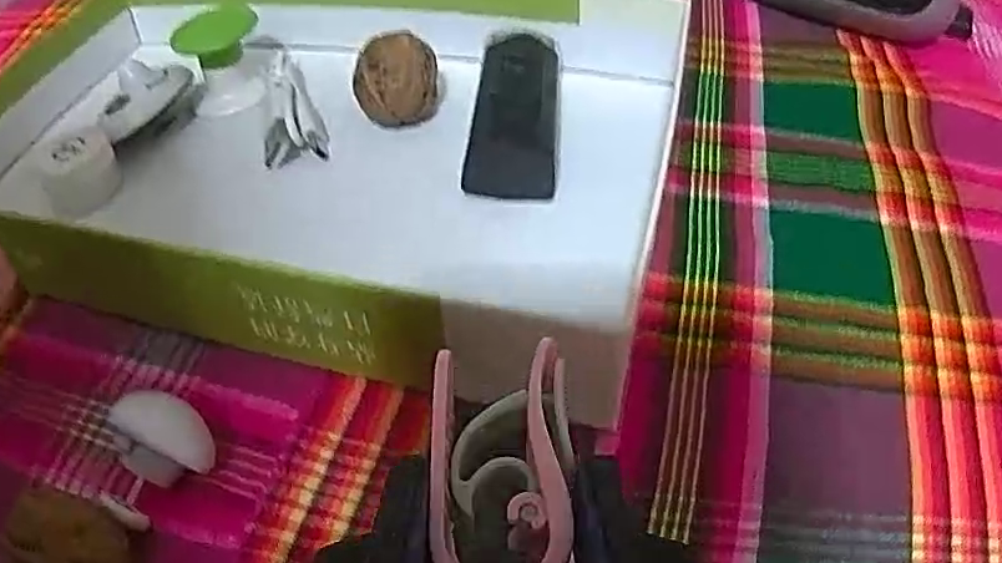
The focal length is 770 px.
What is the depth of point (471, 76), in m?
0.268
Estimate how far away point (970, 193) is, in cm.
22.0
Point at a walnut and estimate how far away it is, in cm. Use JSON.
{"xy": [399, 90], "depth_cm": 23.5}
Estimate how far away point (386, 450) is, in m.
0.170
